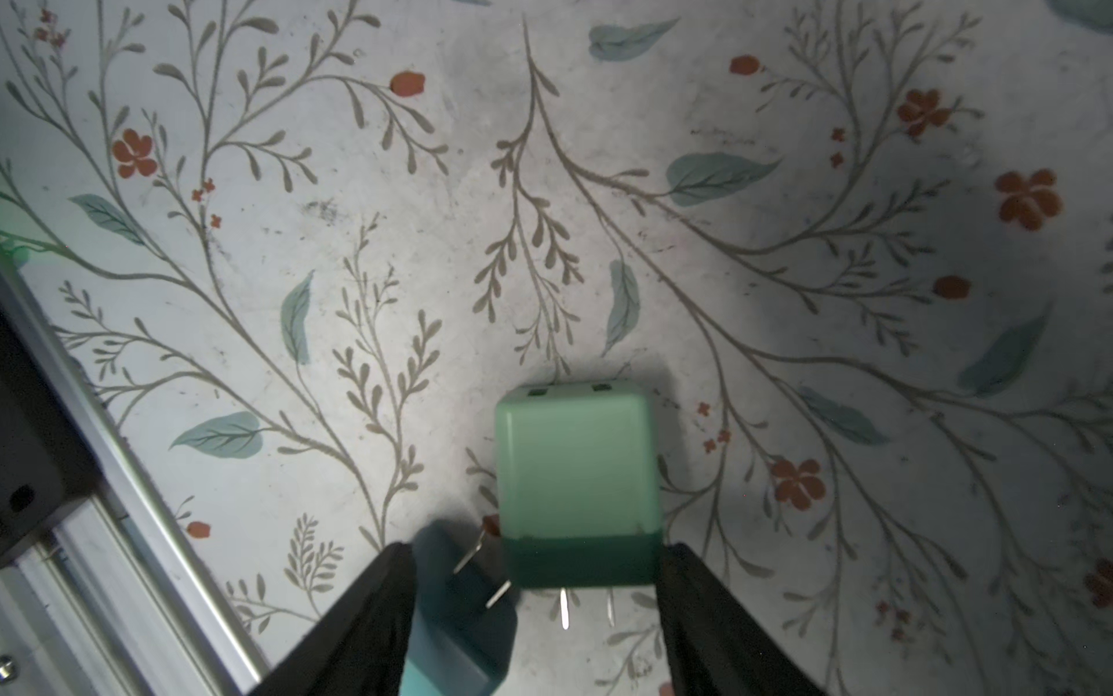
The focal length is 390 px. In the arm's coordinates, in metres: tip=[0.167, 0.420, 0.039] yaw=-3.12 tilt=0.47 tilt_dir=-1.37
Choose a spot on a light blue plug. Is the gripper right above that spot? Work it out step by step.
Light blue plug: at (458, 608)
Spot straight below the gripper: (545, 561)
Error right in the picture ≈ -0.024 m
Error up in the picture ≈ -0.016 m
Picture right, in the arm's axes = (cos(yaw), sin(yaw)) = (cos(-3.12), sin(-3.12)) = (-1.000, -0.022)
Picture up, in the arm's axes = (-sin(yaw), cos(yaw)) = (0.022, -1.000)
Move = error right * picture right + error up * picture up = -0.024 * (-1.000, -0.022) + (-0.016) * (0.022, -1.000) = (0.024, 0.017) m
Goal = tip + move = (0.167, 0.420) + (0.024, 0.017) = (0.191, 0.437) m
Length of the move = sqrt(0.024^2 + 0.017^2) = 0.029 m
Lined up (within 0.02 m)? 0.029 >= 0.02, so no
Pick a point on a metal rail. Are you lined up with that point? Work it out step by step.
Metal rail: at (138, 542)
Spot straight below the gripper: (545, 561)
Error right in the picture ≈ -0.144 m
Error up in the picture ≈ -0.016 m (as if seen from straight overhead; perspective puts the point's pixel above the landing spot)
Picture right, in the arm's axes = (cos(yaw), sin(yaw)) = (cos(-3.12), sin(-3.12)) = (-1.000, -0.022)
Picture up, in the arm's axes = (-sin(yaw), cos(yaw)) = (0.022, -1.000)
Move = error right * picture right + error up * picture up = -0.144 * (-1.000, -0.022) + (-0.016) * (0.022, -1.000) = (0.144, 0.019) m
Goal = tip + move = (0.167, 0.420) + (0.144, 0.019) = (0.311, 0.439) m
Length of the move = sqrt(0.144^2 + 0.019^2) = 0.145 m
Lined up (within 0.02 m)? 0.145 >= 0.02, so no
